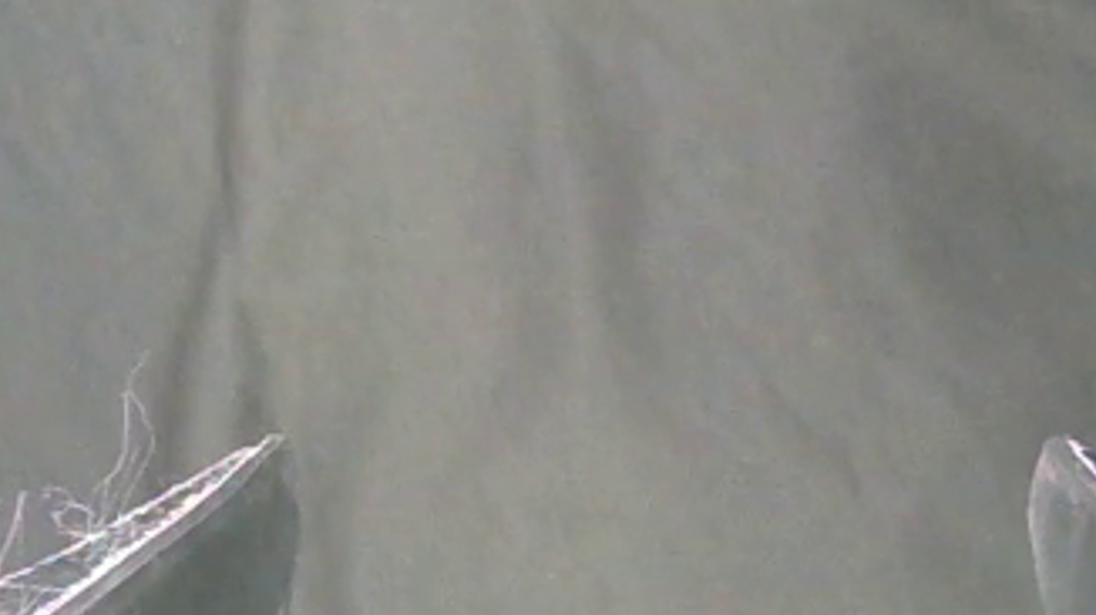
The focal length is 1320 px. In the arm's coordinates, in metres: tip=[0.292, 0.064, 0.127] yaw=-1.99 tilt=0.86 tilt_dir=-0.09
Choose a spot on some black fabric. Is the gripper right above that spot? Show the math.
Black fabric: at (663, 25)
Spot straight below the gripper: (874, 367)
Offset right in the image ≈ -0.042 m
Offset up in the image ≈ 0.068 m
Image right, in the arm's axes = (cos(yaw), sin(yaw)) = (cos(-1.99), sin(-1.99)) = (-0.407, -0.913)
Image up, in the arm's axes = (-sin(yaw), cos(yaw)) = (0.913, -0.407)
Move = offset right × image right + offset up × image up = -0.042 × (-0.407, -0.913) + 0.068 × (0.913, -0.407) = (0.079, 0.011) m
Target = tip + move = (0.292, 0.064) + (0.079, 0.011) = (0.371, 0.075) m
Length of the move = √(0.079² + 0.011²) = 0.080 m
Lined up (within 0.02 m)? 0.080 ≥ 0.02, so no
